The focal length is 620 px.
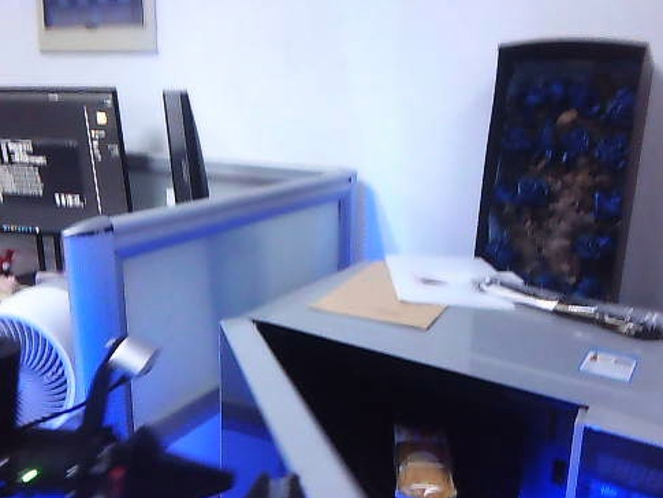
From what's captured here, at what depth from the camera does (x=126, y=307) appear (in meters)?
0.746

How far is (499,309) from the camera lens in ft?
2.381

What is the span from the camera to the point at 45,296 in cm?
91.4

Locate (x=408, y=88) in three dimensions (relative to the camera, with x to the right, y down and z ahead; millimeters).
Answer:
(142, -298, 1147)

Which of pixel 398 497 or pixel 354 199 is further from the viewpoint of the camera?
pixel 354 199

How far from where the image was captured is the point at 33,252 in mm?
1665

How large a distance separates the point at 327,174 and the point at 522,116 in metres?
0.348

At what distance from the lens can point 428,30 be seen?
1107mm

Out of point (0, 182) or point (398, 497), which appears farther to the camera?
point (0, 182)

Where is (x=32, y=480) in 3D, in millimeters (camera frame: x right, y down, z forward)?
(-202, 156, 426)

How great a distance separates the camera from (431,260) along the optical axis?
35.97 inches

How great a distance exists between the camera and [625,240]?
0.918m

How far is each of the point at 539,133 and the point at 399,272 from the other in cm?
33.5

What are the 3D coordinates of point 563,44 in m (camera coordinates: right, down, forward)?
(0.341, -0.300, 0.909)

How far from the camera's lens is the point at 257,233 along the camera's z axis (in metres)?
0.961

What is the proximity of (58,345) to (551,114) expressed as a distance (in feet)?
2.602

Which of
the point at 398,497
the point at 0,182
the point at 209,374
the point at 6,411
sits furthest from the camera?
the point at 0,182

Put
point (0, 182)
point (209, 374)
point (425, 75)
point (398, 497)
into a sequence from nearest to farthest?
point (398, 497), point (209, 374), point (425, 75), point (0, 182)

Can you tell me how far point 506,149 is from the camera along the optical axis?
985mm

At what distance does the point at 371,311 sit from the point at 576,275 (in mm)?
384

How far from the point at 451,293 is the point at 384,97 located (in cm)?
53.1

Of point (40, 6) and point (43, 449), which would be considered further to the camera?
point (40, 6)

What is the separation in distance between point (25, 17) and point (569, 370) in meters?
1.646
